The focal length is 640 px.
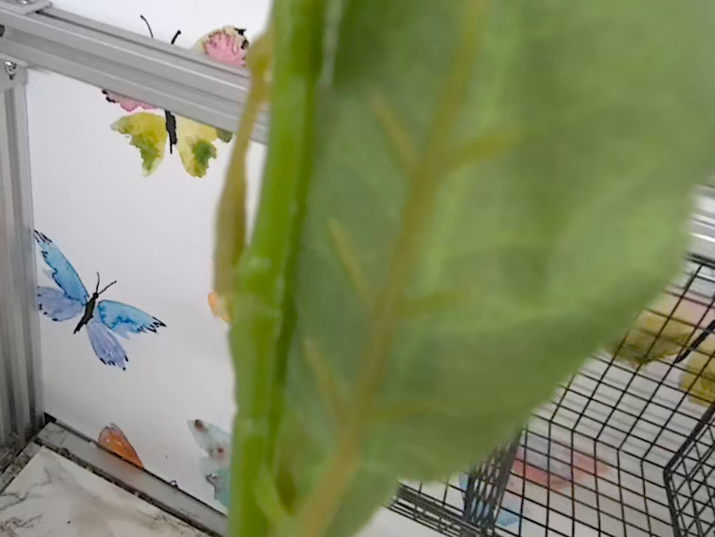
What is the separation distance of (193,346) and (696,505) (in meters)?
0.36

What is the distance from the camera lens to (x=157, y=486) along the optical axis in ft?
1.98

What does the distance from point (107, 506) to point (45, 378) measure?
0.440 feet

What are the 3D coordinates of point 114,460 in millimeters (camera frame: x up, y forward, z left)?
(-181, 607, 246)

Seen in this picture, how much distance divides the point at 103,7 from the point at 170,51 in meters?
0.06

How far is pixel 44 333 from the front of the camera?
1.860 feet

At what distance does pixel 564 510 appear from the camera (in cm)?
49.1

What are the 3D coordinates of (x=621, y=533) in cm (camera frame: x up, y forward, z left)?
(-17.0, 48.6, -17.2)

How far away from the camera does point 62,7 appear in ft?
1.32

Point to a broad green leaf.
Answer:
(513, 126)

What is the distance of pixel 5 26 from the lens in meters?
0.40

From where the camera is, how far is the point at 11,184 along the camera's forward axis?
0.48 meters

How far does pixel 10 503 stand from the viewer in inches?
21.16

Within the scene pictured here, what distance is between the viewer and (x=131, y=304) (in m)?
0.52
